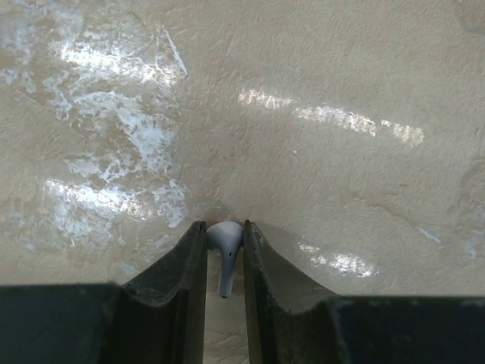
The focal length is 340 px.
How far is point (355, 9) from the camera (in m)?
0.135
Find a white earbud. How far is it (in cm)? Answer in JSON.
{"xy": [225, 235], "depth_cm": 14.6}
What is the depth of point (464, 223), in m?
0.145
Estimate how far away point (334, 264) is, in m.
0.153
